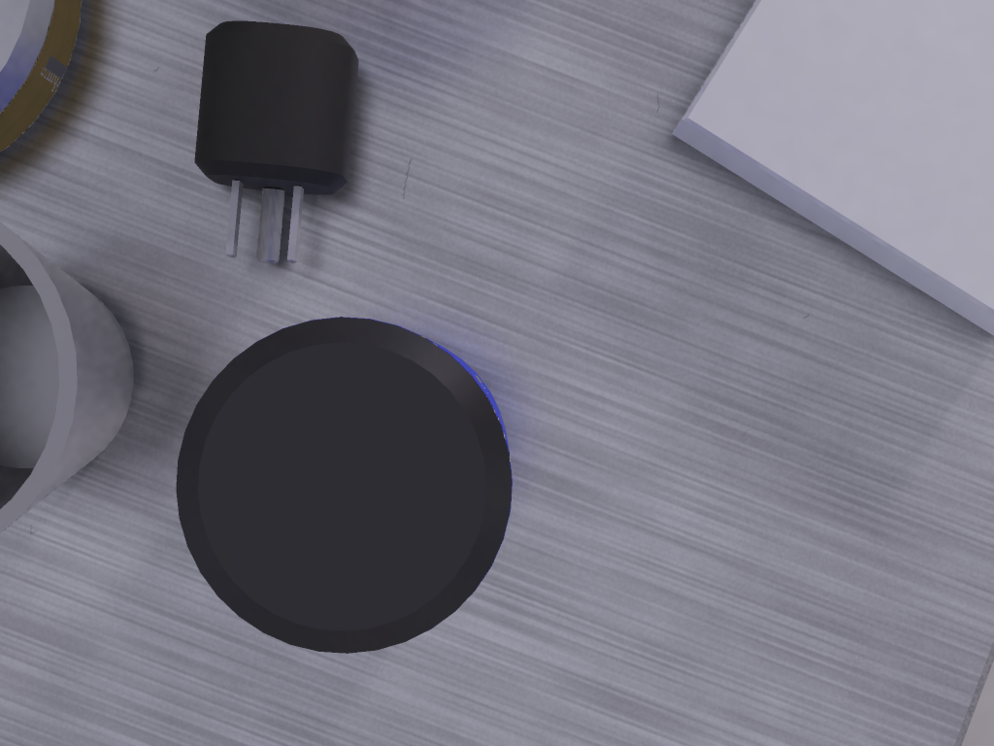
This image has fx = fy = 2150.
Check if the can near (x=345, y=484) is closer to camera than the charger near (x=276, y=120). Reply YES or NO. YES
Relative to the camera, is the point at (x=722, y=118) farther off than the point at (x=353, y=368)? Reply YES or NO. YES
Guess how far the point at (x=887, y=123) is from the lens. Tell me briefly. 442 millimetres.
